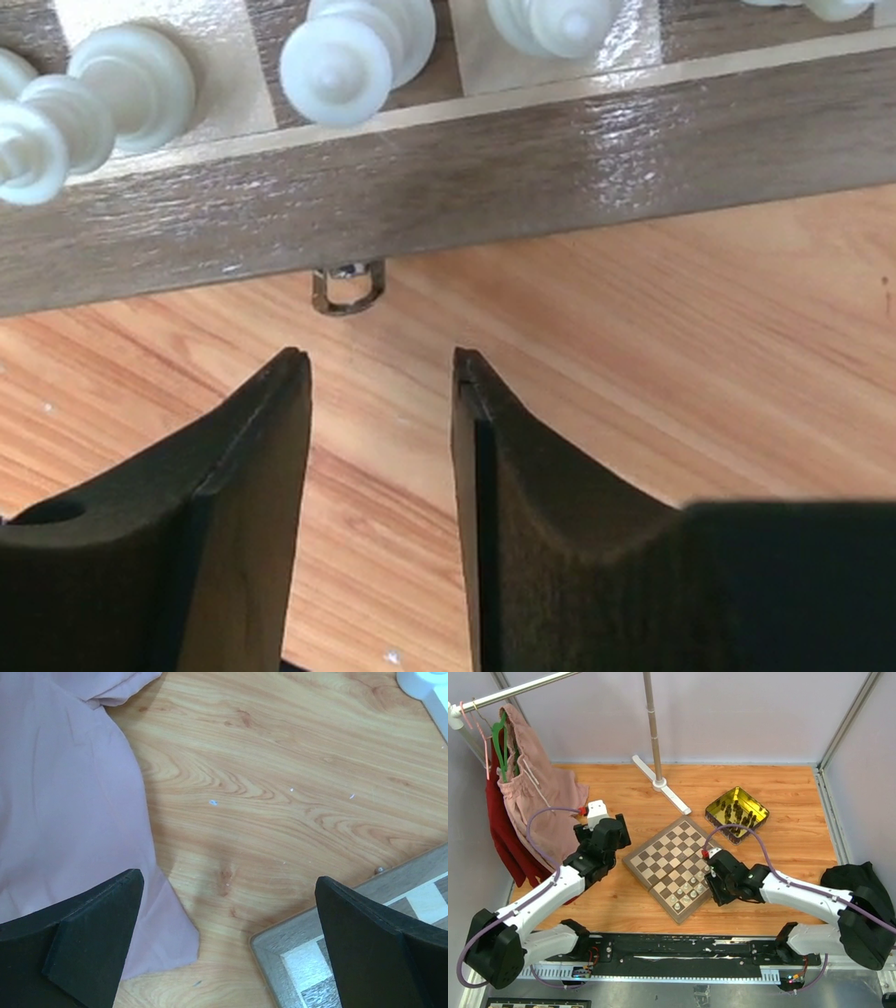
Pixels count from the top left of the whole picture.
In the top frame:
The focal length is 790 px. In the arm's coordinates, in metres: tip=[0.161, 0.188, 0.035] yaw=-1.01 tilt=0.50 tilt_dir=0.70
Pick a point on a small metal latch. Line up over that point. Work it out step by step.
Small metal latch: pixel (346, 287)
Where the gripper would land: (391, 318)
Error right in the image ≈ -0.008 m
Error up in the image ≈ 0.010 m
Image right, in the arm's axes = (cos(yaw), sin(yaw)) = (cos(-1.01), sin(-1.01)) = (0.532, -0.847)
Image up, in the arm's axes = (-sin(yaw), cos(yaw)) = (0.847, 0.532)
Move = error right * image right + error up * image up = -0.008 * (0.532, -0.847) + 0.010 * (0.847, 0.532) = (0.004, 0.012) m
Goal = tip + move = (0.161, 0.188) + (0.004, 0.012) = (0.165, 0.200) m
Length of the move = sqrt(0.004^2 + 0.012^2) = 0.013 m
Lined up already (within 0.02 m)? 0.013 < 0.02, so yes
